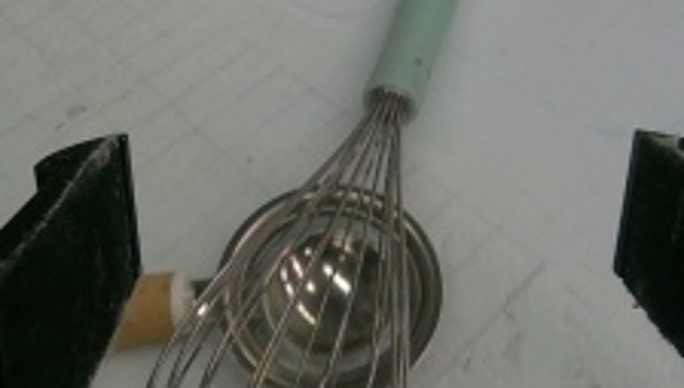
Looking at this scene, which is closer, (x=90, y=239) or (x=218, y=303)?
(x=90, y=239)

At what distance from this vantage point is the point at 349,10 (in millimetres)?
307

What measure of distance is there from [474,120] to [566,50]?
0.057 metres

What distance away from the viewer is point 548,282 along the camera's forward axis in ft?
0.742

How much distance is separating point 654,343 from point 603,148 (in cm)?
7.7

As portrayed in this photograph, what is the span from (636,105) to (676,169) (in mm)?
195

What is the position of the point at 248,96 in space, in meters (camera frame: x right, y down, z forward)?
(-0.040, -0.042, 0.279)

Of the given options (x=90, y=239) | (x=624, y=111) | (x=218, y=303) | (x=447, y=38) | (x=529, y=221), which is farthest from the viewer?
(x=447, y=38)

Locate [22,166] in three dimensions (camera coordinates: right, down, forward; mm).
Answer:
(-130, -11, 263)

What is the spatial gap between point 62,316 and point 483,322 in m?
0.166

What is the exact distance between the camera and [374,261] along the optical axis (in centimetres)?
22.1

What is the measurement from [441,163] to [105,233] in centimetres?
18.2

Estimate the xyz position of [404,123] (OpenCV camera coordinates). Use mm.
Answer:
(25, -28, 266)

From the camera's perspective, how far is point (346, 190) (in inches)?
9.05

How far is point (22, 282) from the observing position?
2.65 inches

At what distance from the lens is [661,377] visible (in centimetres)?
20.8

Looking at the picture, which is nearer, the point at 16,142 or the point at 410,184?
the point at 410,184

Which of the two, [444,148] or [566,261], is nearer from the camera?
[566,261]

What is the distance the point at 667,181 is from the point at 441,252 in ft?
0.478

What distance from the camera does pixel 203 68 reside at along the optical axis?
29.0cm

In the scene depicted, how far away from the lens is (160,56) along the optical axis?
0.968 ft

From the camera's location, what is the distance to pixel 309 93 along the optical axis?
0.279 metres

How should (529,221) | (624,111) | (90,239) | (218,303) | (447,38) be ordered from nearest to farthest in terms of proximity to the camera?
(90,239) → (218,303) → (529,221) → (624,111) → (447,38)
